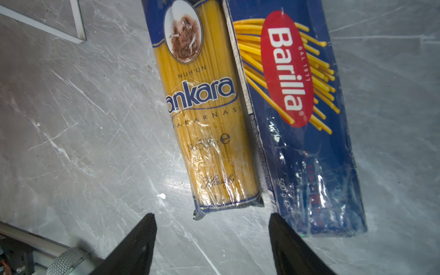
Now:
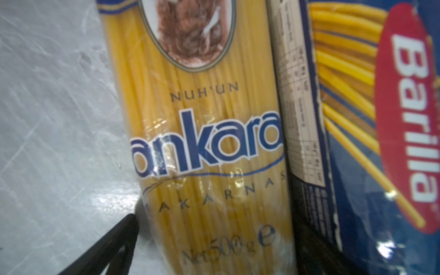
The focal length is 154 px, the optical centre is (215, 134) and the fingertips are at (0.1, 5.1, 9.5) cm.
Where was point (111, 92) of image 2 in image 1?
[160, 81]
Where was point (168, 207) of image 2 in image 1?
[180, 125]
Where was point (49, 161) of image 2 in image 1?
[138, 117]
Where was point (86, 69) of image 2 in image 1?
[150, 72]
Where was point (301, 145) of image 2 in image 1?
[244, 93]
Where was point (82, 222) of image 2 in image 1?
[152, 146]
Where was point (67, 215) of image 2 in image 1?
[145, 142]
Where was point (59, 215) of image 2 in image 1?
[142, 142]
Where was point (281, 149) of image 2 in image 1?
[232, 96]
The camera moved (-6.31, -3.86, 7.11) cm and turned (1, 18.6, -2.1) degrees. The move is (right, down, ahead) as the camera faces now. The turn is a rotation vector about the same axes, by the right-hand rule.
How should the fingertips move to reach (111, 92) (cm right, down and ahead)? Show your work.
Same point in image 1: (160, 81)
Lens distortion: small, but non-square pixels can throw off triangulation
Estimated depth ≈ 9.3 cm
Right of the camera ≈ -6.2 cm
Down from the camera ≈ -2.3 cm
From the fingertips = (right, down, depth) − fingertips = (-6.2, -2.3, 9.3) − (0.1, 5.1, 9.5) = (-6.3, -7.4, -0.2) cm
Between the fingers? no
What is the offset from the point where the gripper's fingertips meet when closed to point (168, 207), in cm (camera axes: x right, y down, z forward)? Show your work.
Same point in image 1: (180, 125)
Lens distortion: small, but non-square pixels can throw off triangulation
Estimated depth ≈ 6.8 cm
Right of the camera ≈ -2.1 cm
Down from the camera ≈ 3.0 cm
From the fingertips = (right, down, depth) − fingertips = (-2.1, 3.0, 6.8) − (0.1, 5.1, 9.5) = (-2.2, -2.1, -2.7) cm
Between the fingers? no
